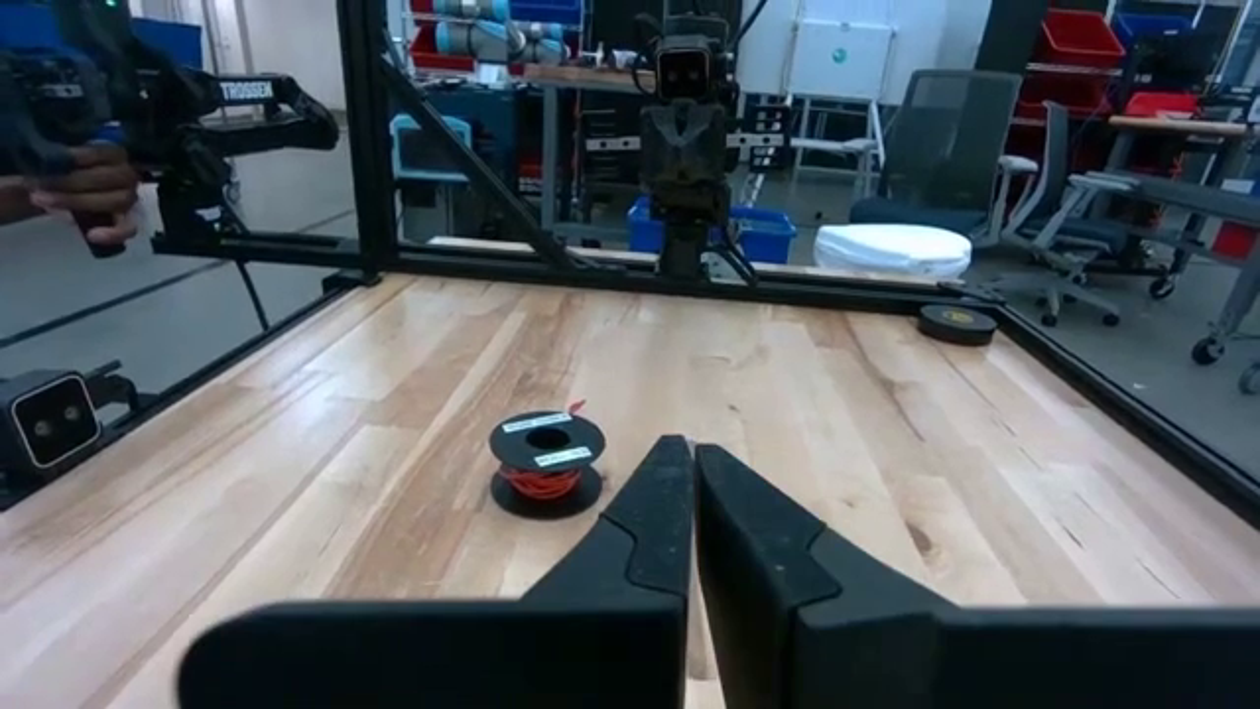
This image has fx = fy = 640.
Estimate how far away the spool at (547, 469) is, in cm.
38.6
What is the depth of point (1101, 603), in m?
0.325
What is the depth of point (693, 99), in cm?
55.0
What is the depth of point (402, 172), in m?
2.414
